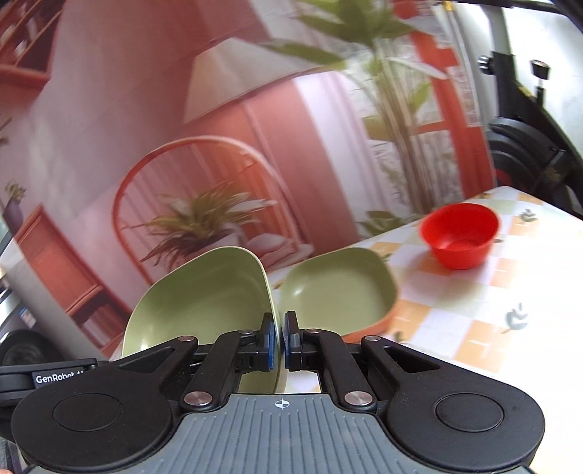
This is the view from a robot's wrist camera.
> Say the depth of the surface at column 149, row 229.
58.4 cm
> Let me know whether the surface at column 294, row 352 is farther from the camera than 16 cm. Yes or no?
No
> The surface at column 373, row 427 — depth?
4.6 cm
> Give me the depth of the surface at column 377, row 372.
7.3 cm
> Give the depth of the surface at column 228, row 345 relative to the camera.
8.8 cm
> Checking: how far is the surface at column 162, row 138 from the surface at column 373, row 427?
57.1 cm
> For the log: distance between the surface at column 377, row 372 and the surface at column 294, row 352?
3.2 cm
